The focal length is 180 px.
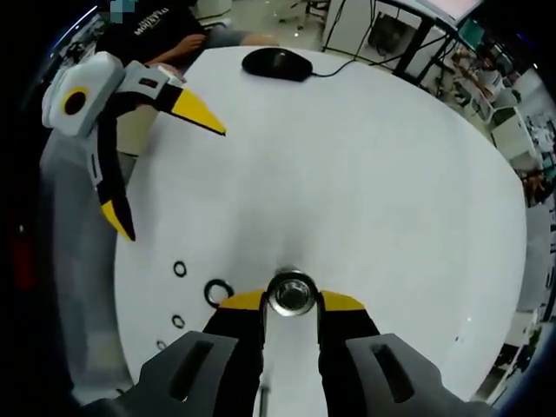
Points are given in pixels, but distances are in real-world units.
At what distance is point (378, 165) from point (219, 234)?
20.2 cm

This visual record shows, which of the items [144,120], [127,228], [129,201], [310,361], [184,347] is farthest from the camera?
[144,120]

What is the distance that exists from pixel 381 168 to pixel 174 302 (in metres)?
0.30

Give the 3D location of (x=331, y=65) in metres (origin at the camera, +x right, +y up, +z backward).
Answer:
(0.079, 0.249, -0.231)

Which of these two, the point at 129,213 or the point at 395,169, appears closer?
the point at 129,213

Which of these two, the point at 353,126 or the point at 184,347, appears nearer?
the point at 184,347

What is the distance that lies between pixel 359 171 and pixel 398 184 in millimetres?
57

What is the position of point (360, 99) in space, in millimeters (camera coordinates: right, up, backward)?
(113, 168, -219)

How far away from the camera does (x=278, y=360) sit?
0.16 meters

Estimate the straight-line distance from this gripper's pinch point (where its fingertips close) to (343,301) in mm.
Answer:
50

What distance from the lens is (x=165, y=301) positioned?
6.70 inches

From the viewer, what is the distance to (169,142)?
0.665 feet

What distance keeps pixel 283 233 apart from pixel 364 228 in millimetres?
89

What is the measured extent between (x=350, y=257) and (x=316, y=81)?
9.83 inches

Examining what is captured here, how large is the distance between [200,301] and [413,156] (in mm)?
330

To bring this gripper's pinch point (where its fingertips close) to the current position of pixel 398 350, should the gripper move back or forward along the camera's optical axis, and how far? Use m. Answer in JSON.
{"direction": "back", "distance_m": 0.083}

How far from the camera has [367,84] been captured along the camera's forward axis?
227 mm

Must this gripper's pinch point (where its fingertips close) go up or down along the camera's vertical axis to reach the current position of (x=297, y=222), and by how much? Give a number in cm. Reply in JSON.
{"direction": "up", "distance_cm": 5.1}

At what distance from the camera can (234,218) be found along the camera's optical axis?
188 mm

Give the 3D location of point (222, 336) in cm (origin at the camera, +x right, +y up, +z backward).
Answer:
(-2.4, -4.8, -5.6)

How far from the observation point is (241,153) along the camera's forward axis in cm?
20.0

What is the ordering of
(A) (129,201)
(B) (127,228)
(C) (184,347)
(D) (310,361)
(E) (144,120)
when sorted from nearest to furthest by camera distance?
(C) (184,347)
(B) (127,228)
(D) (310,361)
(A) (129,201)
(E) (144,120)

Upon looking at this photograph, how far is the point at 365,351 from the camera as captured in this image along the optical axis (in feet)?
0.15

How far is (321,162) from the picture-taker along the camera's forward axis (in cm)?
20.1

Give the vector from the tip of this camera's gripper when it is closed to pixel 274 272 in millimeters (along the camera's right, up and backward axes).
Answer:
(-15, 1, -55)

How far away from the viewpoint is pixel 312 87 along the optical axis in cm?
22.0
